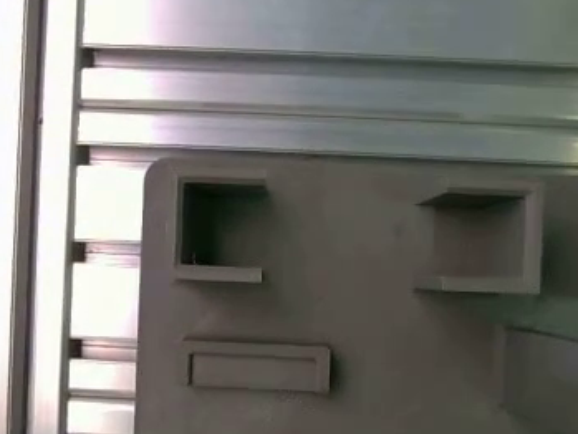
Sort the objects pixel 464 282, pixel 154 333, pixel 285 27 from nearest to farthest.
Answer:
pixel 464 282 → pixel 154 333 → pixel 285 27

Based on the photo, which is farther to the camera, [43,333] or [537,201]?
[43,333]

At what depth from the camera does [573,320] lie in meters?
0.270

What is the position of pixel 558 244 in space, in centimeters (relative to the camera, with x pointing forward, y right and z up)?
(27.2, 10.6, -1.1)

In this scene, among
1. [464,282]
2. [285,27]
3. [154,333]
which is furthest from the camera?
[285,27]

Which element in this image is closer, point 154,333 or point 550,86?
point 154,333

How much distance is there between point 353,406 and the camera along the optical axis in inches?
10.26

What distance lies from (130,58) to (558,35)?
0.175 m

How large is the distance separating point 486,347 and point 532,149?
8.2cm

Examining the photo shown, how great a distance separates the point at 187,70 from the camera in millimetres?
276

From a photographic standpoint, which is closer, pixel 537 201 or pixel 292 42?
pixel 537 201

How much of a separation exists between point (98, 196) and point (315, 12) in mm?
116

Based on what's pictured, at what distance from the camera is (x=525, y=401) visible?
0.242 meters

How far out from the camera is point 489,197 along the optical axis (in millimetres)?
241

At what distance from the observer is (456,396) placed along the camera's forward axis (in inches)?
10.38

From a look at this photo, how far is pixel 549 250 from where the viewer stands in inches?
10.68

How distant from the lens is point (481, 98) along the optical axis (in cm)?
28.1

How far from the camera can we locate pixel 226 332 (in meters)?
0.260

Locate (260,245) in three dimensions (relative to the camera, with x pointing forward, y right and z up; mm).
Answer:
(264, -12, -12)

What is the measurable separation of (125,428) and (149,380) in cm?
2.5

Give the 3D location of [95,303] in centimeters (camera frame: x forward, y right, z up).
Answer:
(26.4, -8.0, -3.6)

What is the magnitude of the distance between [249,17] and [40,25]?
0.289 ft

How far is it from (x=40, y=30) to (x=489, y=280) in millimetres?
205
